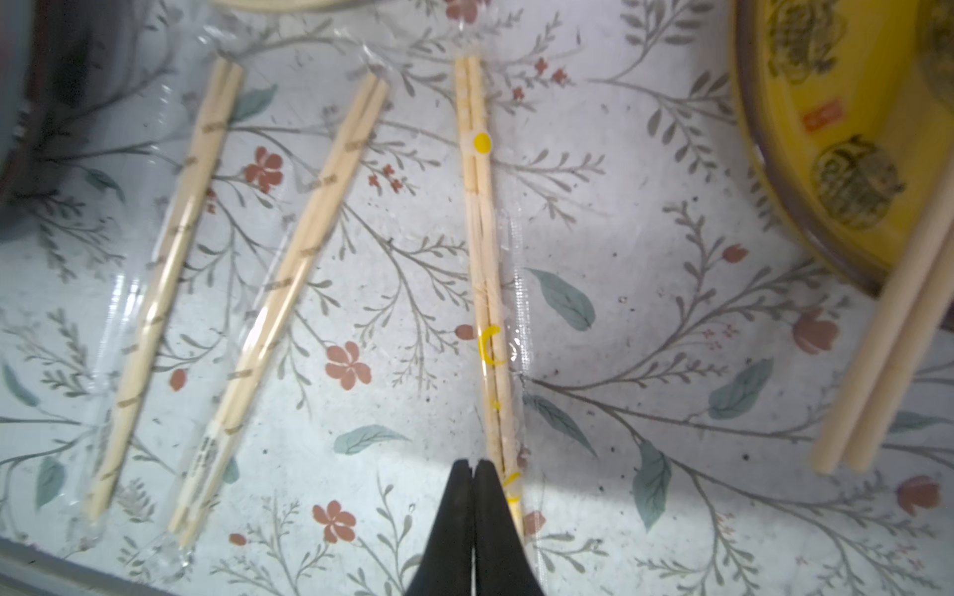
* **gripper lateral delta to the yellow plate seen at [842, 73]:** 10 cm to the right
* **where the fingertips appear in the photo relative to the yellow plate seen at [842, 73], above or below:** below
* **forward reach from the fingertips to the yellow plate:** 4 cm
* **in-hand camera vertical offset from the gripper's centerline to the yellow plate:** 10 cm up
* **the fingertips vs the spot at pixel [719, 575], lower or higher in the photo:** higher
